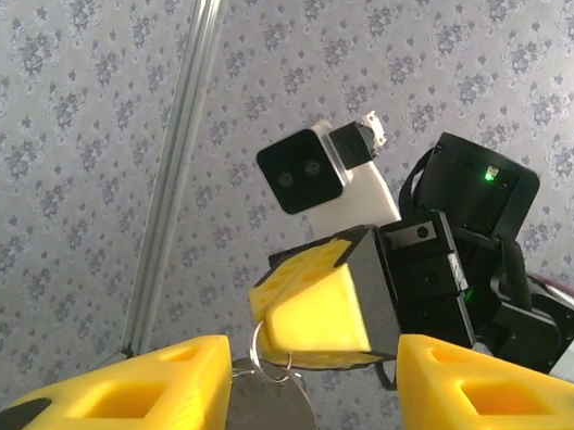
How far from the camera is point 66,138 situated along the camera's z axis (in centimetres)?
59.2

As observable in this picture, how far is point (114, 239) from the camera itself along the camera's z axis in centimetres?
77.7

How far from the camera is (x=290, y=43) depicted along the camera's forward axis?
73.5 cm

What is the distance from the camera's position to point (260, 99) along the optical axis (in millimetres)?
772

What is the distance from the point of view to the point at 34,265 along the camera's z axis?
0.62m

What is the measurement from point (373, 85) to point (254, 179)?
0.901 feet

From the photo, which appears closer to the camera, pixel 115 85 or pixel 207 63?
pixel 115 85

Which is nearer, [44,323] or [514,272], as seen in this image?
[514,272]

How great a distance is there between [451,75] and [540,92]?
13.6cm

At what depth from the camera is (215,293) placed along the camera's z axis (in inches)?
34.51

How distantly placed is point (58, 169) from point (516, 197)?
0.57 meters

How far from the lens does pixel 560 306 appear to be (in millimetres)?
279

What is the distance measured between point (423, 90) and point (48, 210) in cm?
59.5

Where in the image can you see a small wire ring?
(263,357)

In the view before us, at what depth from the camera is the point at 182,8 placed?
715 mm

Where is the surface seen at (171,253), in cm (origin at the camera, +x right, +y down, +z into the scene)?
(-23.7, 7.8, 89.1)

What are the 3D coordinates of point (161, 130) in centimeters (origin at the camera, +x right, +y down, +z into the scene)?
(-23.0, -15.6, 79.0)

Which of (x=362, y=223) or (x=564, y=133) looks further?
(x=564, y=133)
